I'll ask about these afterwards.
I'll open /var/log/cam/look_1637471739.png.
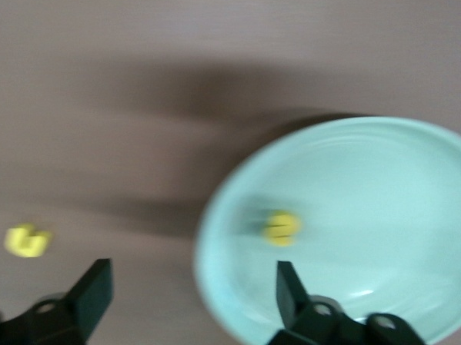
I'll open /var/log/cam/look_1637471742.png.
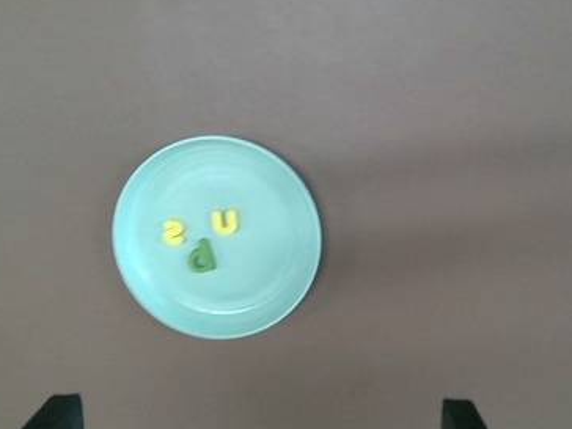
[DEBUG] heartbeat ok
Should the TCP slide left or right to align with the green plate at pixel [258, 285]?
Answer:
Left
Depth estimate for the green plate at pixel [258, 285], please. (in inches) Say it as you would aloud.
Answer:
Twenty-four inches
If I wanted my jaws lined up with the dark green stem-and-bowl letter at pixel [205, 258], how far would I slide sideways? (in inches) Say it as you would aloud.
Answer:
Left three inches
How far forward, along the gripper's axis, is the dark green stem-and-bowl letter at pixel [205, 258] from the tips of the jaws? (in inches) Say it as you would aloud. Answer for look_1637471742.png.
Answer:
Seventeen inches
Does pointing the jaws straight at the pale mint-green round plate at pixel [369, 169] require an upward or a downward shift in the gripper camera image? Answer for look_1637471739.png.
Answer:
Up
